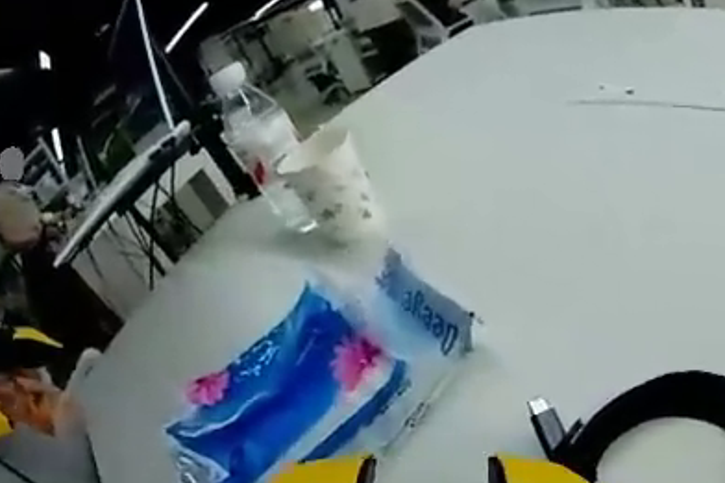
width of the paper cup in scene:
5.3 centimetres
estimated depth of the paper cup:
26.7 centimetres
